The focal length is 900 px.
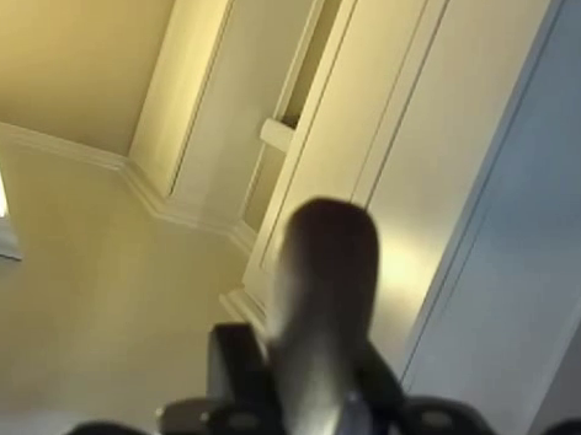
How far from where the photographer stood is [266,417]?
0.420 ft

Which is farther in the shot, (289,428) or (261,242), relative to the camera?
(261,242)

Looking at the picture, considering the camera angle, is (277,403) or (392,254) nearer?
(277,403)

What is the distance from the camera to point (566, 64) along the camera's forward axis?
177.0 cm

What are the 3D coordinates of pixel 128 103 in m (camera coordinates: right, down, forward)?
(-0.755, -0.530, 4.196)

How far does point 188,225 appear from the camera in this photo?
3573mm

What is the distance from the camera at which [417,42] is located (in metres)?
2.147

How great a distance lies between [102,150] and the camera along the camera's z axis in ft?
13.714

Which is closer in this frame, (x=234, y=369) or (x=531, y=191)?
(x=234, y=369)

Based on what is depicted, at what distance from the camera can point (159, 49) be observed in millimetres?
4201

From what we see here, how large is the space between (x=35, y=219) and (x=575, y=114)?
1.628 m

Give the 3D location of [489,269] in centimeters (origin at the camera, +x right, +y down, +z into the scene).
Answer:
(37.3, 10.5, 182.9)

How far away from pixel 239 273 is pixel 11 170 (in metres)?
0.996

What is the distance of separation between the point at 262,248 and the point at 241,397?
2.565 metres

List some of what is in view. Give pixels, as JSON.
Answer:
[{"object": "knob", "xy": [329, 254]}]

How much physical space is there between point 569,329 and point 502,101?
0.482 m

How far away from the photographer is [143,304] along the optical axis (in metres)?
2.319

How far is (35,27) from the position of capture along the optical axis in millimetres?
3942
